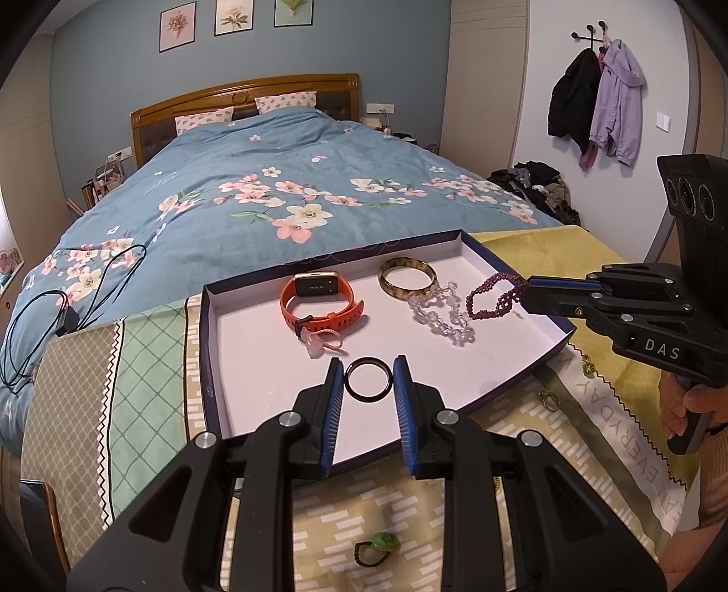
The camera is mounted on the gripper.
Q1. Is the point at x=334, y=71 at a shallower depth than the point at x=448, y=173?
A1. No

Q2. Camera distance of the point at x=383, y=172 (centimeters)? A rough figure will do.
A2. 90 cm

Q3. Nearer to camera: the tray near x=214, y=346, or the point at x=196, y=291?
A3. The tray near x=214, y=346

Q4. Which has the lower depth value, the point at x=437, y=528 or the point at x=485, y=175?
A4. The point at x=437, y=528

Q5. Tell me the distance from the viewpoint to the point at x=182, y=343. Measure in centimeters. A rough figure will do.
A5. 21 cm

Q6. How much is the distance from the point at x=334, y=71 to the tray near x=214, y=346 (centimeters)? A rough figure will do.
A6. 231 cm

